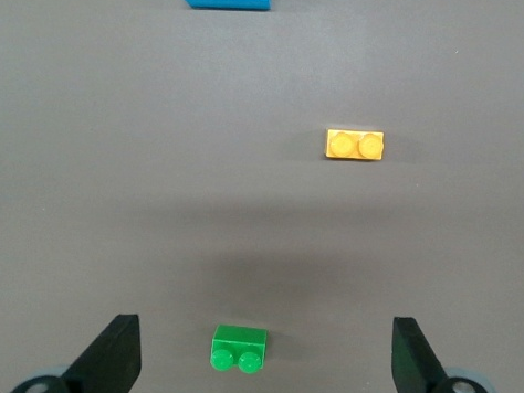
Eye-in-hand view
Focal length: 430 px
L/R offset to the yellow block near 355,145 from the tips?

0.076 metres right, approximately.

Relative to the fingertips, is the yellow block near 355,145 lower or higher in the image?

In the image, the yellow block near 355,145 appears higher than the fingertips.

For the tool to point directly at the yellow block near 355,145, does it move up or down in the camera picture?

Camera frame says up.

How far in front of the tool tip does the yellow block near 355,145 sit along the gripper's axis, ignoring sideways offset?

0.315 metres along the approach axis.

